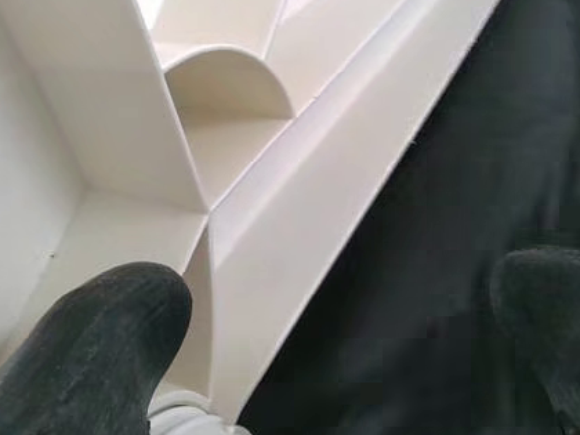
In this picture, how far from the camera is the surface at (151, 343)?
A. 179mm
B. 83mm
Answer:
B. 83mm
Give me the depth of the ribbed underside located at (58, 104).
A. 37mm
B. 63mm
C. 22mm
D. 107mm
Answer:
D. 107mm
What's the range from the camera to the surface at (116, 341)?
A. 72mm
B. 34mm
Answer:
A. 72mm
Tell me which of the surface at (160, 214) and the surface at (71, 356) is more distant from the lens.
A. the surface at (71, 356)
B. the surface at (160, 214)
Answer:
B. the surface at (160, 214)
